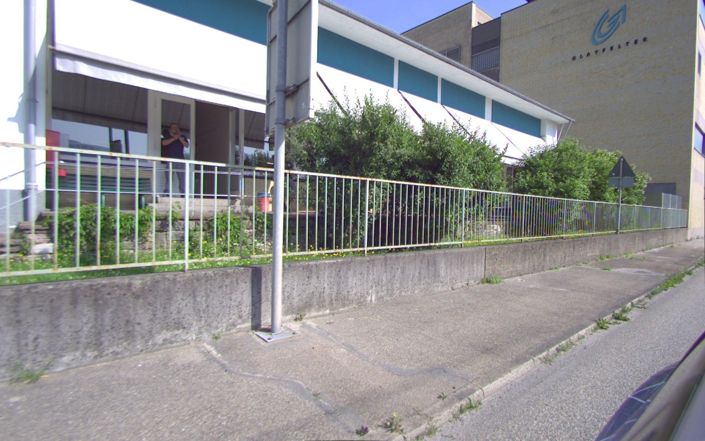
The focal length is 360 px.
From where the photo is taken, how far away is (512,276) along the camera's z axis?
7.87 meters

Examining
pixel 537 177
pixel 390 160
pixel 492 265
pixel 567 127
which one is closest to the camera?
pixel 390 160

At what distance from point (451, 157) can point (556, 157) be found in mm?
9292

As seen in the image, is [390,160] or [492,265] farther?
[492,265]

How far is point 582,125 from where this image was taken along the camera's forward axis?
27337 millimetres

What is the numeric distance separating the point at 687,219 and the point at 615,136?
6.91 meters

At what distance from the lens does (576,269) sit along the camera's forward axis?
9.37 meters

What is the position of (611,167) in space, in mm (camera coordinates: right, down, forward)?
(10739, -1906, 14865)

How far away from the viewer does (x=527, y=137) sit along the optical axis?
20.5 metres

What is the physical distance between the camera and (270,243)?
7.16 meters

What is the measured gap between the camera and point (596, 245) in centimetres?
1119

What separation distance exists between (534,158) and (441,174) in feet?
29.3

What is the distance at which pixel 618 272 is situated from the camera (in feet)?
30.2

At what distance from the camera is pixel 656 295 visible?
7.07 meters

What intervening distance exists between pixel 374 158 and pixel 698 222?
92.1ft

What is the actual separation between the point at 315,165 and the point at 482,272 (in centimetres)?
379

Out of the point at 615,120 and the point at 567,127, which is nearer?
the point at 615,120

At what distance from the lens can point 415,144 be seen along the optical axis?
8.06 meters

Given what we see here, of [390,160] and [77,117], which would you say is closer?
[390,160]

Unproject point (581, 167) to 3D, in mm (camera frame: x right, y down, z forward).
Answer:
(8836, -1772, 13785)

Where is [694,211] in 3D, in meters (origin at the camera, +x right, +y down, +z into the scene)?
(21.91, -0.32, 23.00)

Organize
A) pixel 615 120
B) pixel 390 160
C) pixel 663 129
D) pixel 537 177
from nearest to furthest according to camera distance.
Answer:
pixel 390 160 < pixel 537 177 < pixel 663 129 < pixel 615 120

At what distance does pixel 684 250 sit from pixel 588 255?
8.42 metres
